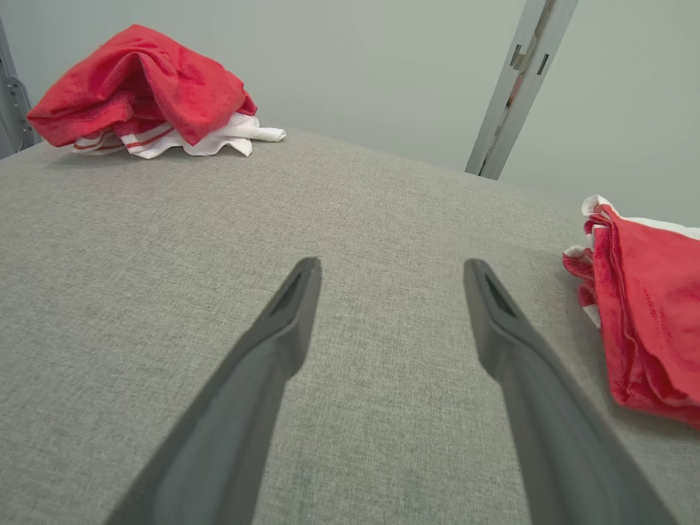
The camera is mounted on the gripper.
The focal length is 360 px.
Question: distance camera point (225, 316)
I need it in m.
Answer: It's roughly 0.208 meters from the lens.

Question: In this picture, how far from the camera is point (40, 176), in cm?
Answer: Its depth is about 29.2 centimeters.

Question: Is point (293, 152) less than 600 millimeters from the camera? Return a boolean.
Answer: true

